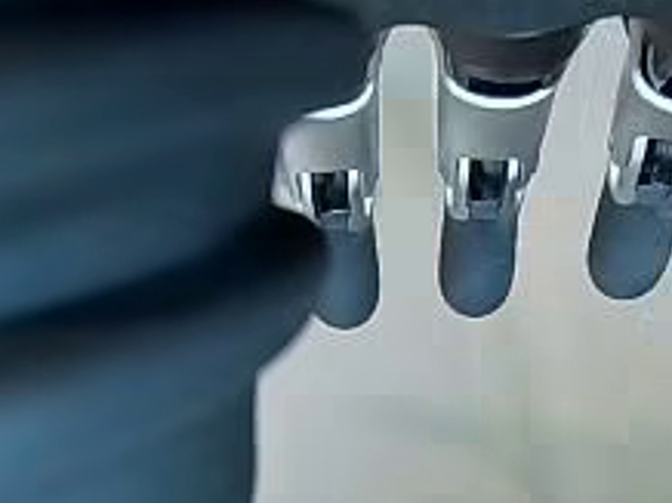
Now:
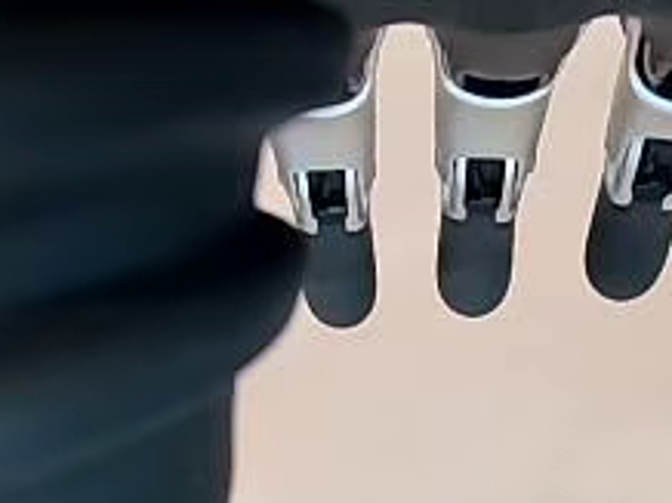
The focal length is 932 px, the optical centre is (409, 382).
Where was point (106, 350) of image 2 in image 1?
on the gripper
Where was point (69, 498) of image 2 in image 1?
on the gripper
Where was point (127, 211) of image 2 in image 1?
on the gripper
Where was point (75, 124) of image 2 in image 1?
on the gripper
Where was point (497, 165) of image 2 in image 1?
on the gripper
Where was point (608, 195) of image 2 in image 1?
on the gripper
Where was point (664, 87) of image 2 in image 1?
on the gripper
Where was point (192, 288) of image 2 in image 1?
on the gripper
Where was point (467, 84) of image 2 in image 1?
on the gripper
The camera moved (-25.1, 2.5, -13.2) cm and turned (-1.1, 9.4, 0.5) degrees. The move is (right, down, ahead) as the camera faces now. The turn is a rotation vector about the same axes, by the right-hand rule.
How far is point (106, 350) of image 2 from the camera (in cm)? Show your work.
Match in image 1: it moves with the camera, so can't triangulate
Depth ≈ 5.9 cm
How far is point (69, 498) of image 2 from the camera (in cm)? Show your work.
Match in image 1: it moves with the camera, so can't triangulate
Depth ≈ 6.0 cm
